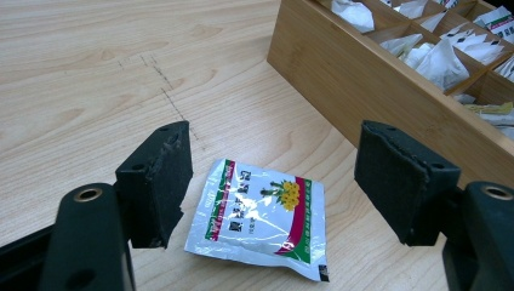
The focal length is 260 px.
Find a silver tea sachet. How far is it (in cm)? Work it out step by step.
Location: (261, 221)
Endpoints: (199, 203), (324, 232)
Size in pixels = sqrt((324 - 199)**2 + (232 - 203)**2) = 128 px
True size ~ 8.1 cm
Distance from the camera = focal length * true size / size in pixels = 260 * 8.1 / 128 = 16.5 cm
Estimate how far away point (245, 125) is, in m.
0.21
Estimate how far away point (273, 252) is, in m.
0.15
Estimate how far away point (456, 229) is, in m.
0.07
